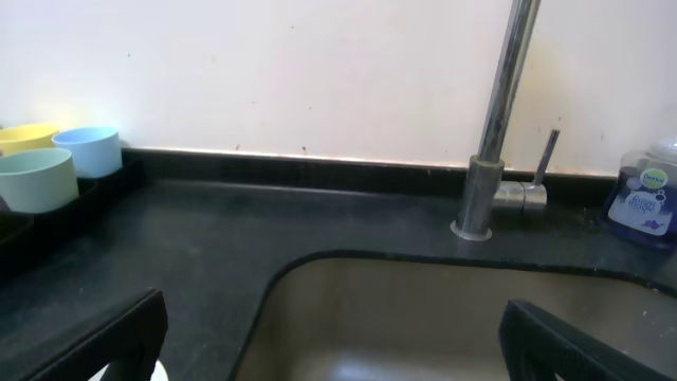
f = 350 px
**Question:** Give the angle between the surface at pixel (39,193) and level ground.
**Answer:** ~89°

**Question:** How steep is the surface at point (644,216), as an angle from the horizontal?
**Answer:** ~86°

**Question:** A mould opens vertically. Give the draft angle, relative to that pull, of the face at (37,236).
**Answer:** ~0°

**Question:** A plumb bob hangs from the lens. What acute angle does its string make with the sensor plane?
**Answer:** ~27°

